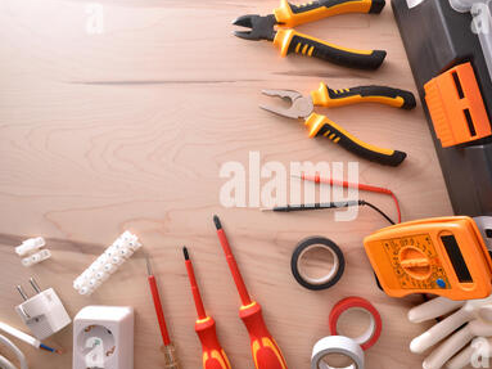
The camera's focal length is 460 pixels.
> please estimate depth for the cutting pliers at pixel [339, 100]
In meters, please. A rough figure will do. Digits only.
0.50
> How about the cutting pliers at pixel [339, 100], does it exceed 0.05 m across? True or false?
True
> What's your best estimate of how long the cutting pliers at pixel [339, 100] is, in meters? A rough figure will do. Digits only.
0.17
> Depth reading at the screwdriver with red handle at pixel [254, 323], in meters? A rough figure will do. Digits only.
0.50
